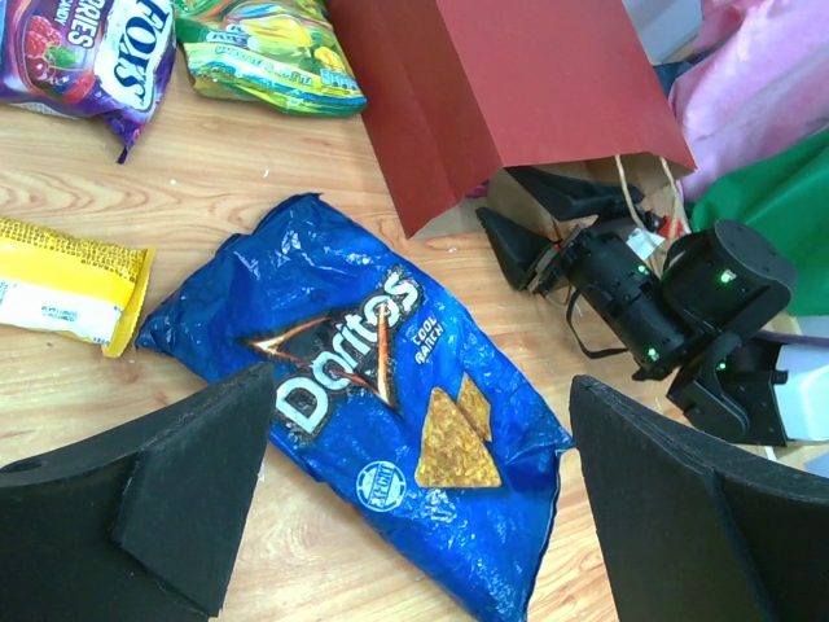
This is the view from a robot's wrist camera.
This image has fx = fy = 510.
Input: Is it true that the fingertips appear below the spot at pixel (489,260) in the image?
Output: yes
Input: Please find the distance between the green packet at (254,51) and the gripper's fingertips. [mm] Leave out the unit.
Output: 303
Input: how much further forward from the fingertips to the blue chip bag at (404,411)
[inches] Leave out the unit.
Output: 3.2
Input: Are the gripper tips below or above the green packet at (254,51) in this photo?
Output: below
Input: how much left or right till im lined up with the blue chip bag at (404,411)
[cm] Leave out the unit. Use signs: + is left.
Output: 1.3
